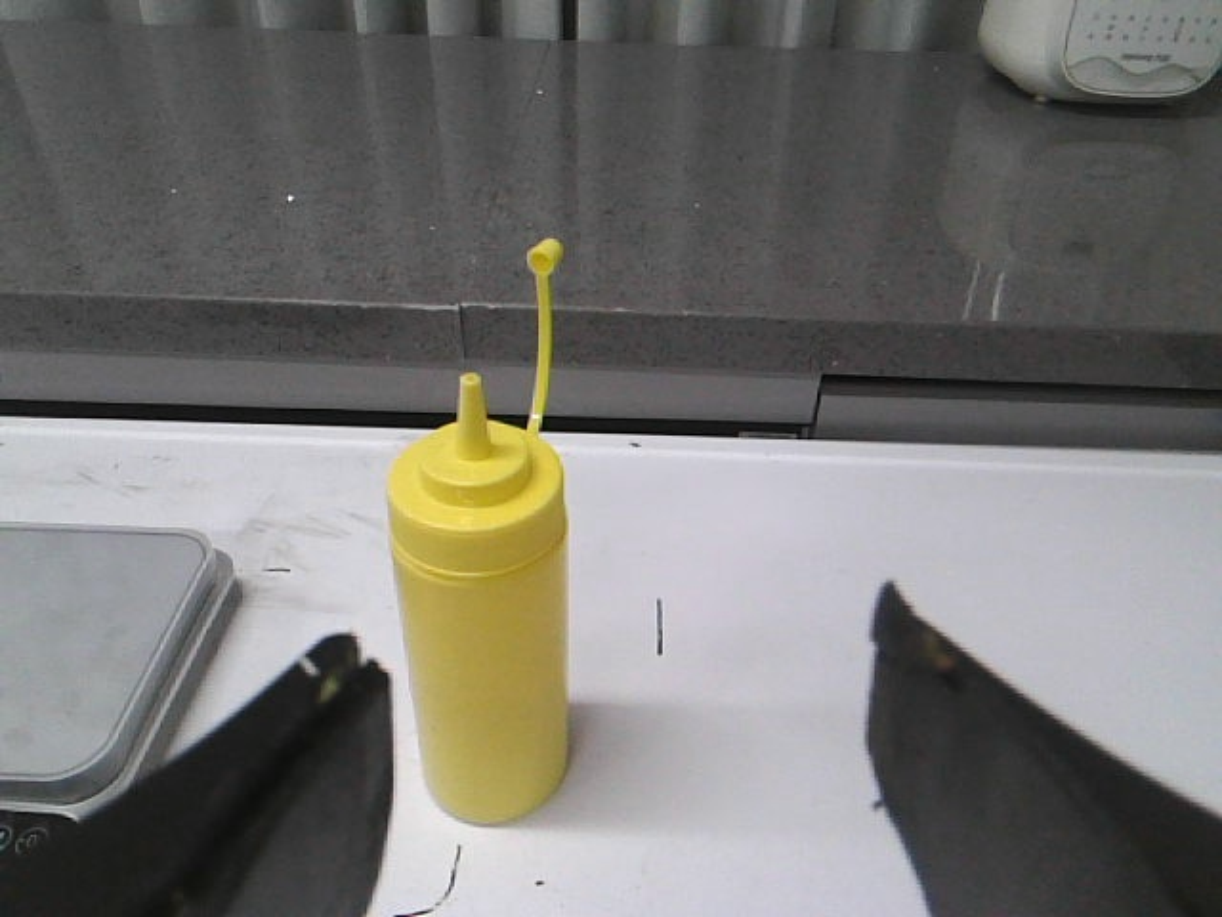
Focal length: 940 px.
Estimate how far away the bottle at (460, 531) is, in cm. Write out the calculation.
Physical span: about 5.8 cm
Edges: (392, 533), (566, 530)
Apparent span = sqrt((566 - 392)^2 + (533 - 530)^2) = 174 px
Depth = focal length * physical span / apparent span = 940 * 5.8 / 174 = 31.3 cm
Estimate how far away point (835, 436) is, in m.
0.62
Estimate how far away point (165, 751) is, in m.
0.42
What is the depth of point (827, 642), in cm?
47.7
